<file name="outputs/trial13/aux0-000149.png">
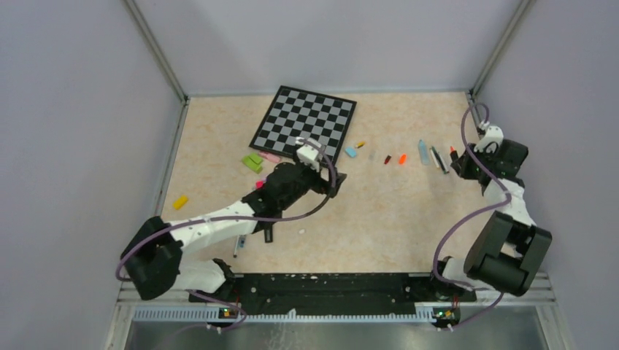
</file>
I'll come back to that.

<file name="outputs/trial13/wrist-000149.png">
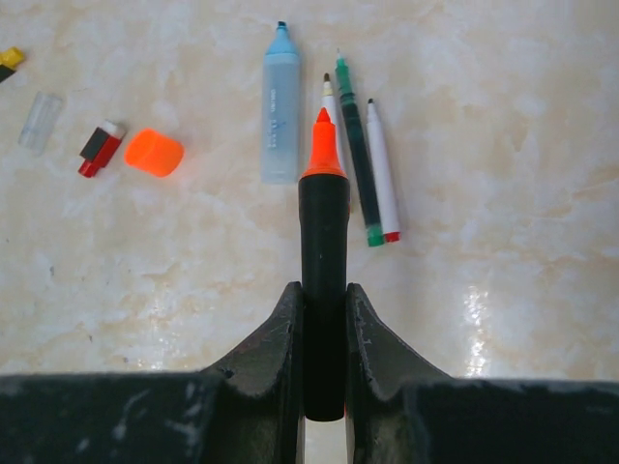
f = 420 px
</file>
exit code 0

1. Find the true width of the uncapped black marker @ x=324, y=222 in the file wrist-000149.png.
Probably around 0.5 inches.
